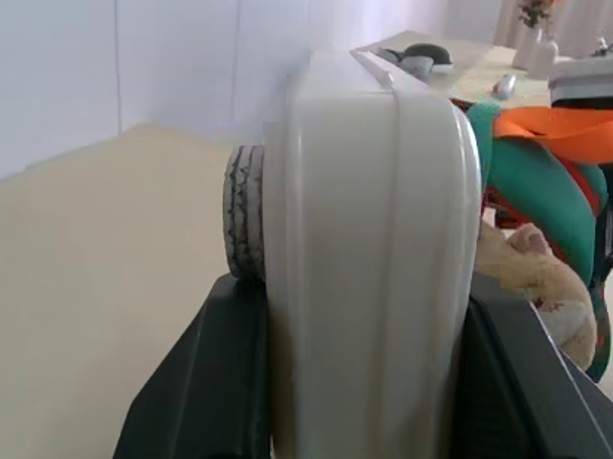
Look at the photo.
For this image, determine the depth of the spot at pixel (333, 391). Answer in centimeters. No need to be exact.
Close to 7 centimeters.

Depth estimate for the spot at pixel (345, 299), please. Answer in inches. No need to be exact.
Maybe 3 inches.

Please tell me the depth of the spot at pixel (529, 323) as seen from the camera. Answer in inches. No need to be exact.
Close to 3 inches.

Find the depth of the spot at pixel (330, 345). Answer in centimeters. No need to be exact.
7 centimeters from the camera.

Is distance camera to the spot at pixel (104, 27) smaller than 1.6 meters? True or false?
True.

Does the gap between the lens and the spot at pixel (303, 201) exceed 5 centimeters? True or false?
True.

